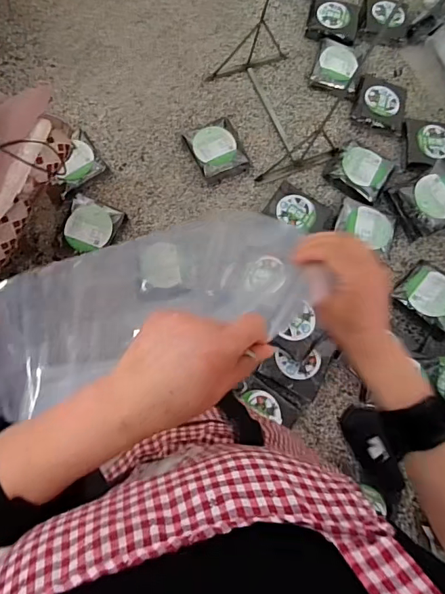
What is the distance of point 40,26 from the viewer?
4.979 feet

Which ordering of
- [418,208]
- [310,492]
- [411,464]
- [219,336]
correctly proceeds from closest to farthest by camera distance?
[310,492], [219,336], [411,464], [418,208]

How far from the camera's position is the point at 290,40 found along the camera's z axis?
1623mm

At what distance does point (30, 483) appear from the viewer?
306mm

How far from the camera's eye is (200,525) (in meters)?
0.261

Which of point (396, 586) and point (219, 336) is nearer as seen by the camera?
point (396, 586)

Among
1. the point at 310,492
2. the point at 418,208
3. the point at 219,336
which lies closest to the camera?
the point at 310,492

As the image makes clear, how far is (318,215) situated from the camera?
1473 millimetres

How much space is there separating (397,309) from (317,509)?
4.349 feet

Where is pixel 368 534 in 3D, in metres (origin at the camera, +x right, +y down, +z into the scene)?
(0.072, 0.114, 0.251)

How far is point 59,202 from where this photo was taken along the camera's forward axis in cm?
142.5

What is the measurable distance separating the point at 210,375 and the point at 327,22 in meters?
1.745

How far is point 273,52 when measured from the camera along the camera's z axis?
5.219 feet

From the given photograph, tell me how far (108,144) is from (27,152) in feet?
1.973

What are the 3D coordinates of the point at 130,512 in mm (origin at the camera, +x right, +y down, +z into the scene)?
(-53, 118, 276)

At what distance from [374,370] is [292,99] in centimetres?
142.3

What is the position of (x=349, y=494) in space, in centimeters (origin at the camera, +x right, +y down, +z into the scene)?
(7.3, 11.0, 28.7)

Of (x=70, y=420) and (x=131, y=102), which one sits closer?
(x=70, y=420)

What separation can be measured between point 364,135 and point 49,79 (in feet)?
3.938

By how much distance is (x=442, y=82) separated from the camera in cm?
158.7

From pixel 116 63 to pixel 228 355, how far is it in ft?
5.203

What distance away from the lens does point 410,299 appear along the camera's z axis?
1436mm

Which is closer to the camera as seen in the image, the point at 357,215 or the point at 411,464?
the point at 411,464
